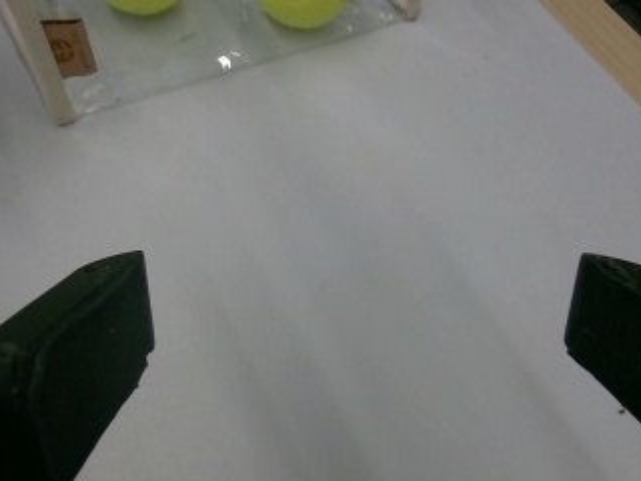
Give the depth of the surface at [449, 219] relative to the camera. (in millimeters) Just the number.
250
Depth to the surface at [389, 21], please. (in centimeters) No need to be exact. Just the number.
31
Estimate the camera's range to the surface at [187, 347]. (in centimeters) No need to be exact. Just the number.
20
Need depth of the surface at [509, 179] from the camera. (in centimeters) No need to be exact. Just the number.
27
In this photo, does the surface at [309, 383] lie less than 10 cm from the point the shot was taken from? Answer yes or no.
no
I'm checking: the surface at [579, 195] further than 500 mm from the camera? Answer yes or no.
no
